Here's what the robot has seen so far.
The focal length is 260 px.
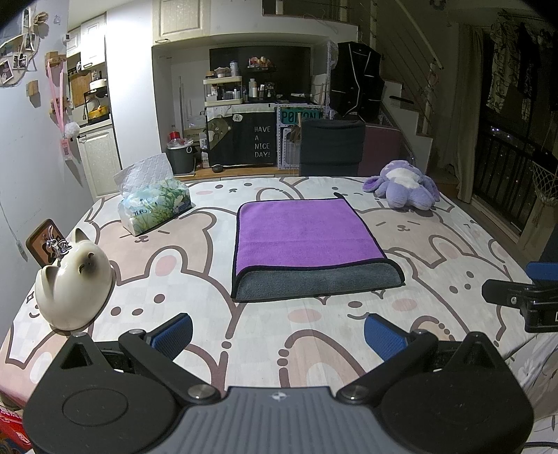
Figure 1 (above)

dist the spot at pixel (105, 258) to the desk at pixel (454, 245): 75.1cm
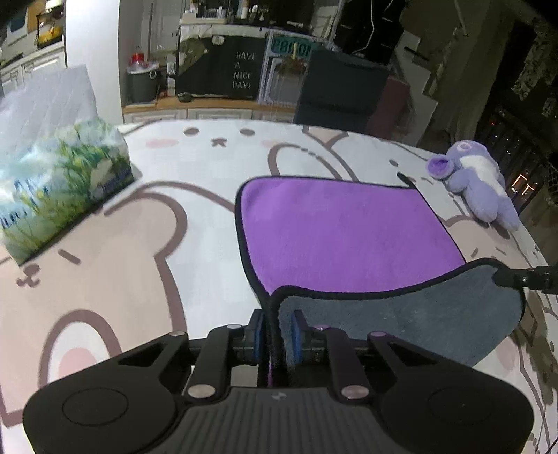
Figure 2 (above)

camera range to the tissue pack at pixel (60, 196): 17.3cm
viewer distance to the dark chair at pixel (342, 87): 88.0cm
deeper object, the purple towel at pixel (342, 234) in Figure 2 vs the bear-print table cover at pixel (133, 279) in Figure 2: The purple towel
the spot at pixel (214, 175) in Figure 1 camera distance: 216.3cm
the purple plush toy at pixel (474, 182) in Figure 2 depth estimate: 35.9cm
